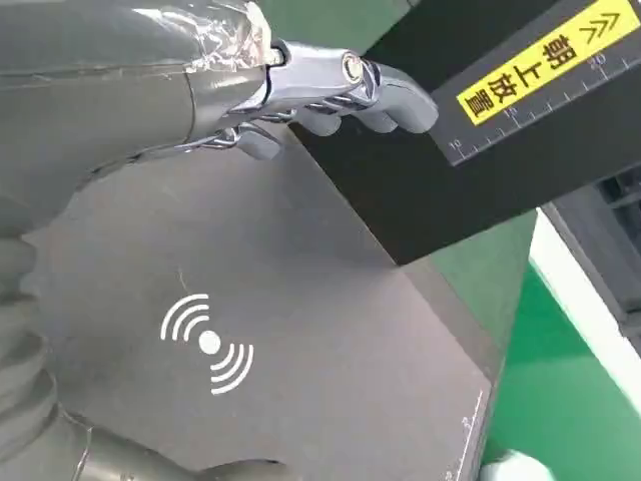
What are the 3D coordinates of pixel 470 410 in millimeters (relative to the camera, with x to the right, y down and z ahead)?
(132, 149, 369)

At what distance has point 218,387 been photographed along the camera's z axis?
0.239 meters

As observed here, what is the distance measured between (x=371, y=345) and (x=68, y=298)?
0.208m

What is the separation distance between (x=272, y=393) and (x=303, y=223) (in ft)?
0.421

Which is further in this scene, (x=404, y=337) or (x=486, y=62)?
(x=404, y=337)

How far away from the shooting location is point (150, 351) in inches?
8.74

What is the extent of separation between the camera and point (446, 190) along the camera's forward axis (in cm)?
31.6

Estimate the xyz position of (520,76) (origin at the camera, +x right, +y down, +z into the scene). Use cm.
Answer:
(12.0, -9.8, 25.2)

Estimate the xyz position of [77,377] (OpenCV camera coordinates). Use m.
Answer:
(-0.109, 0.062, 0.195)

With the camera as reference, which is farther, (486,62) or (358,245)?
(358,245)

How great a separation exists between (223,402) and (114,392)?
0.058 metres

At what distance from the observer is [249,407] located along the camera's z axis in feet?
0.810

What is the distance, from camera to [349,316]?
0.326 m

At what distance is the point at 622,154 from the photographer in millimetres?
246

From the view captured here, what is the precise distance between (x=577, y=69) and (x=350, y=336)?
22.4cm

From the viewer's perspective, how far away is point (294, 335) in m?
0.287

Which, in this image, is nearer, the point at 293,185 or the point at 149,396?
the point at 149,396

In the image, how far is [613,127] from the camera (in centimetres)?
24.1

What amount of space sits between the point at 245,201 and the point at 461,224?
16.2cm

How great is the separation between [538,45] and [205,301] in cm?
24.2

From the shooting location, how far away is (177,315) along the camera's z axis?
0.785ft
